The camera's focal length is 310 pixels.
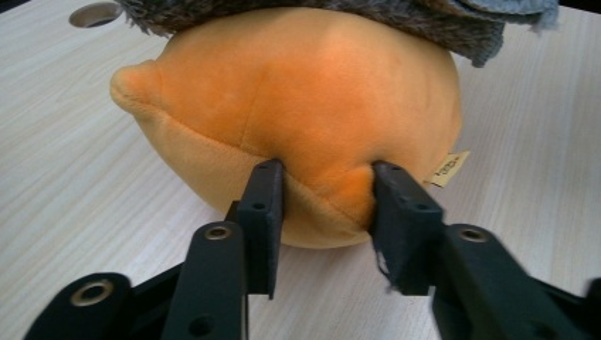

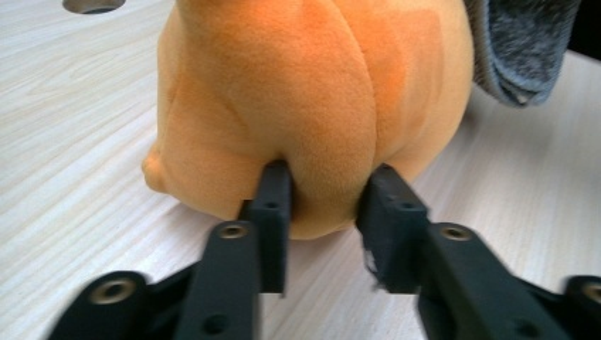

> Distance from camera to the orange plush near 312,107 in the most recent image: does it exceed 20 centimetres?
Nope.
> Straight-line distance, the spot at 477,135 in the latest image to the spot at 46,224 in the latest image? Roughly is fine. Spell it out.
Twenty-five centimetres.
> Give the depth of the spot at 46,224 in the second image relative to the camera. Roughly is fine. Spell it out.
Fourteen centimetres.
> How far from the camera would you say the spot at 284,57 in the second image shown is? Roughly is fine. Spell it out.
Seven centimetres.
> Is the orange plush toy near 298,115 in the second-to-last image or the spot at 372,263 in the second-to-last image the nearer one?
The orange plush toy near 298,115 in the second-to-last image.
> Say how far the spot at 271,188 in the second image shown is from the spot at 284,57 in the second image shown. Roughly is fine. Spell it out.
Three centimetres.
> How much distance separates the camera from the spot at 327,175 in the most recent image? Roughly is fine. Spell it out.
Nine centimetres.
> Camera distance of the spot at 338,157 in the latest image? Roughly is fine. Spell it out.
Eight centimetres.
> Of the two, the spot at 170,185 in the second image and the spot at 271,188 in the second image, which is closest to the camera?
The spot at 271,188 in the second image.
